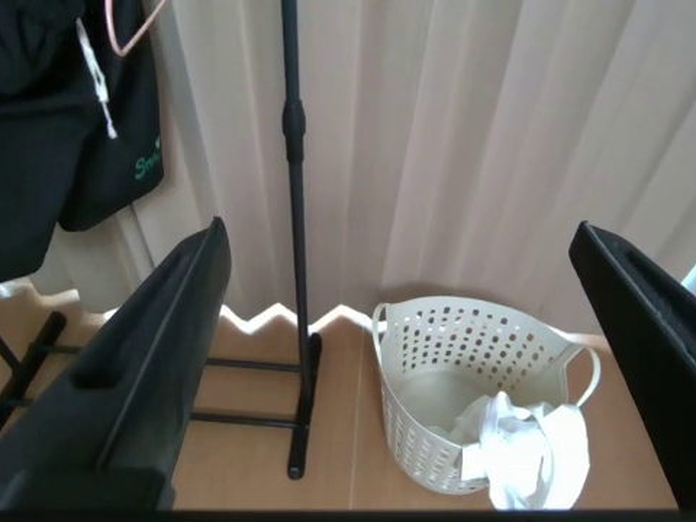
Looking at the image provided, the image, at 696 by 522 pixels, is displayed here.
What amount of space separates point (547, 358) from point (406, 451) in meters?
0.40

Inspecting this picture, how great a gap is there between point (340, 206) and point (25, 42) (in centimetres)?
76.6

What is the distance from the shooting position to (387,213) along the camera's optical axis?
1.18m

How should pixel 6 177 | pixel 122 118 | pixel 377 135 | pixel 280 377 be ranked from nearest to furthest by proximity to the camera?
pixel 6 177, pixel 122 118, pixel 377 135, pixel 280 377

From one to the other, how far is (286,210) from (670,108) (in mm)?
891

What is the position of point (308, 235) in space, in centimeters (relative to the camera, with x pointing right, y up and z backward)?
(-10.6, 6.7, -127.0)

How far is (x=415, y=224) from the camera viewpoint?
120.2cm

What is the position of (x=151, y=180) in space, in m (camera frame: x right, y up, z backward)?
(-0.398, 0.163, -0.964)

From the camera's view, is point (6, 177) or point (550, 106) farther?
point (550, 106)

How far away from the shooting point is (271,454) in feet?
3.94

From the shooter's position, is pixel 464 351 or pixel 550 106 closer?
pixel 550 106

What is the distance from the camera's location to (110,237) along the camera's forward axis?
130.6cm

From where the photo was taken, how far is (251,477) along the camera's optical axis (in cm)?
115.7

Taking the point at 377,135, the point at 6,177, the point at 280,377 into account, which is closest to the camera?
the point at 6,177

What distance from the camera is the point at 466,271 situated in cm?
130.4

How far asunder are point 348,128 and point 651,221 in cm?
78.7

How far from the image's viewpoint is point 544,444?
86.3 cm

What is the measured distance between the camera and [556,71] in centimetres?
87.3

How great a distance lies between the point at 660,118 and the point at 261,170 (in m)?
0.88

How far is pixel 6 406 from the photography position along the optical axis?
1.23 metres

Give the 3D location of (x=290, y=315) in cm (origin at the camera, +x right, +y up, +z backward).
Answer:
(-18.2, -17.5, -151.1)

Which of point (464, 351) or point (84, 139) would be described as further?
point (464, 351)

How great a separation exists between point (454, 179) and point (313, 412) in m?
0.73
